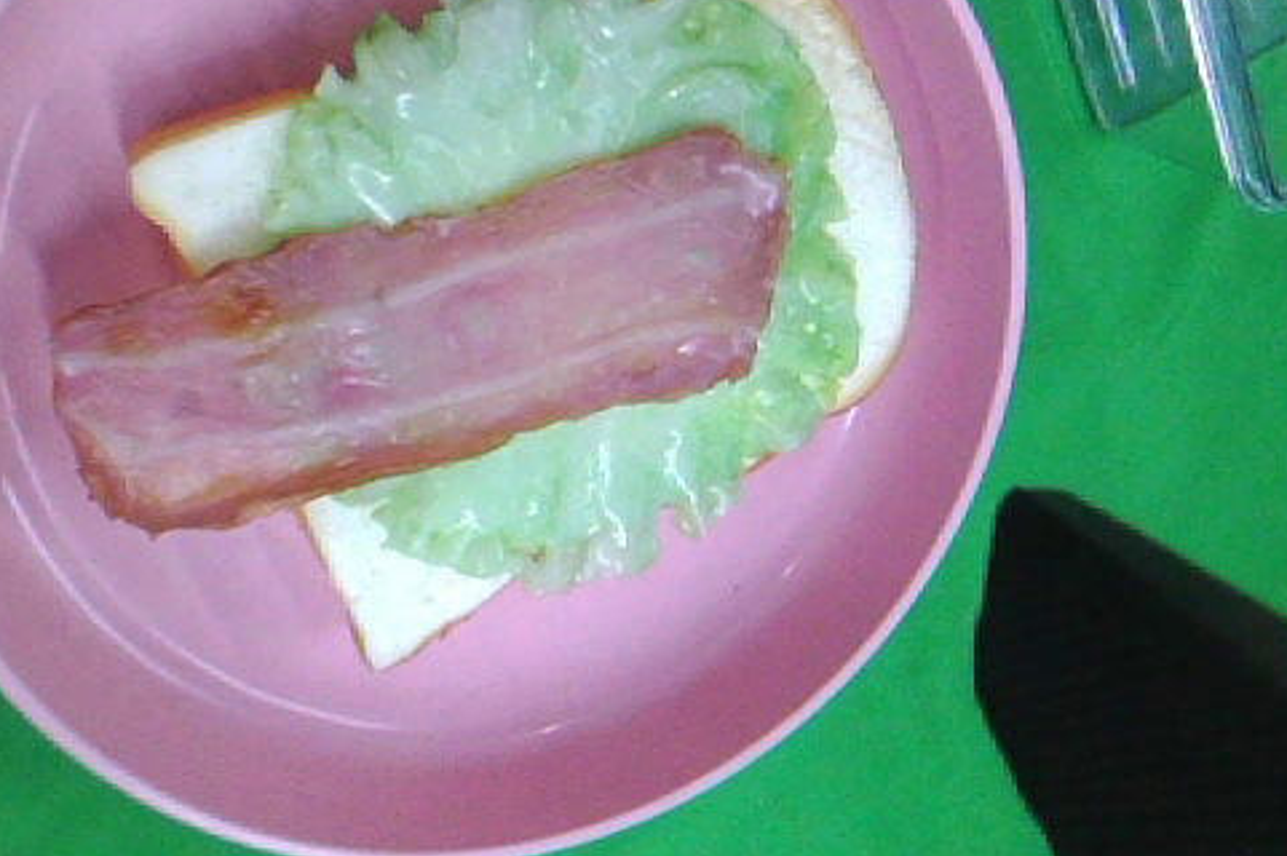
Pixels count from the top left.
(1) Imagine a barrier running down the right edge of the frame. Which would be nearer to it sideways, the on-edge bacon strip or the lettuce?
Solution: the lettuce
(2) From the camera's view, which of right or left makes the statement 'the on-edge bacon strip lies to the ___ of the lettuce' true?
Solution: left
